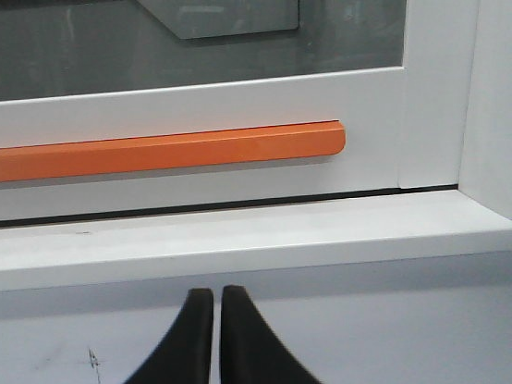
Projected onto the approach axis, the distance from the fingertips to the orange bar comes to 26.2 cm.
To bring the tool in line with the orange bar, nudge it right.
